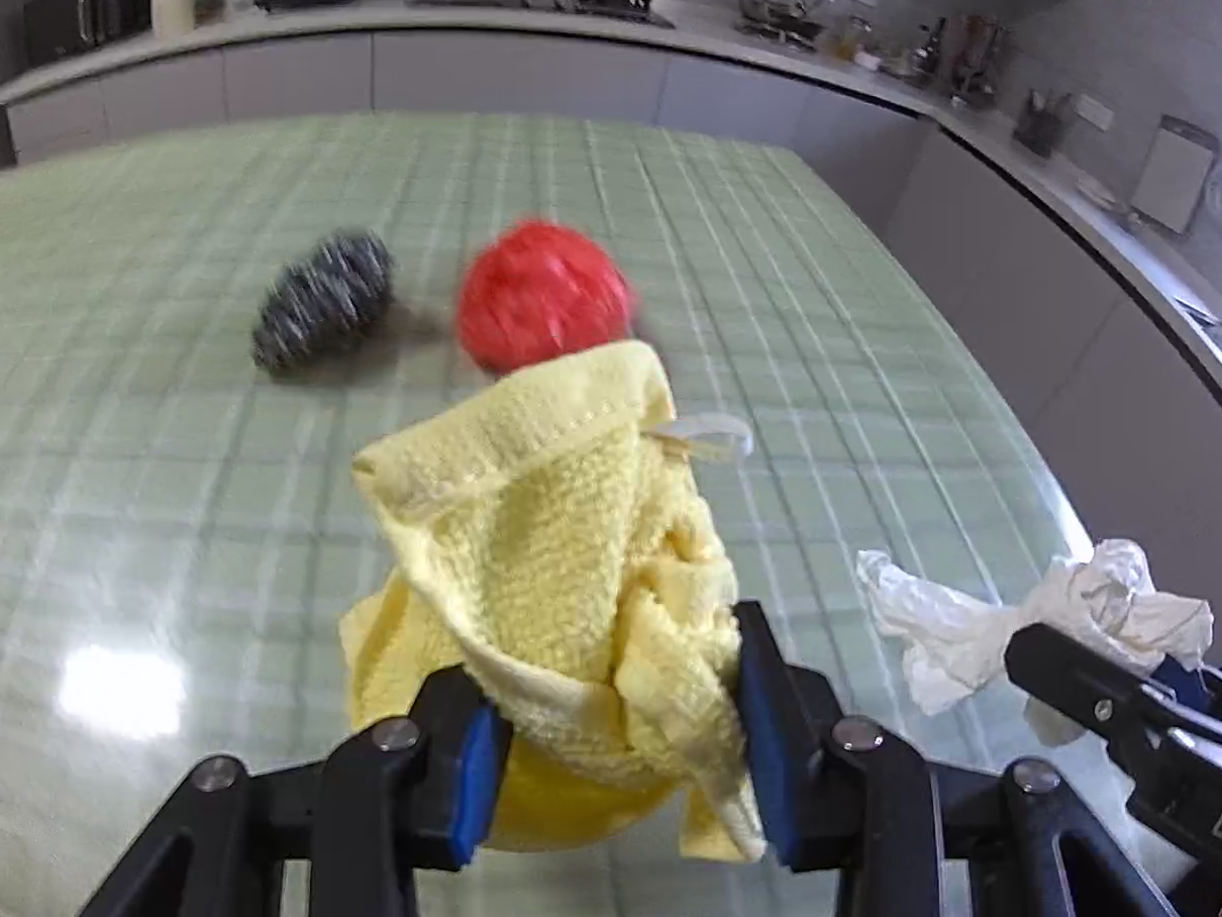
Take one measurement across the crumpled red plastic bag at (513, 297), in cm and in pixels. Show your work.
True size ≈ 7.6 cm
Edges: (456, 315), (617, 267)
Size in the image = √((617 - 456)² + (315 - 267)²) = 168 px
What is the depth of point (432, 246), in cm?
34.4
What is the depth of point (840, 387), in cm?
32.1
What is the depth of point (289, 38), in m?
1.156
